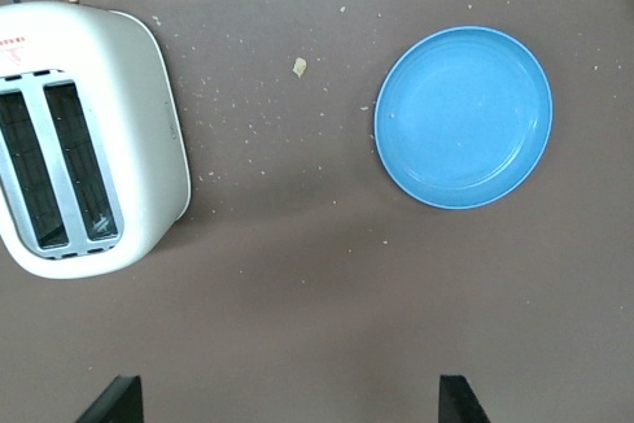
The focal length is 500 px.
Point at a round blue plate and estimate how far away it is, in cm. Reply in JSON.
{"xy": [464, 117], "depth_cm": 56.6}
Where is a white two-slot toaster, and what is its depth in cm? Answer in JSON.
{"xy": [66, 139], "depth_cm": 41.4}
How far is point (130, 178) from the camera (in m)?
0.401
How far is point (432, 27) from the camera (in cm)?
54.2
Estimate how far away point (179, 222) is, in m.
0.581
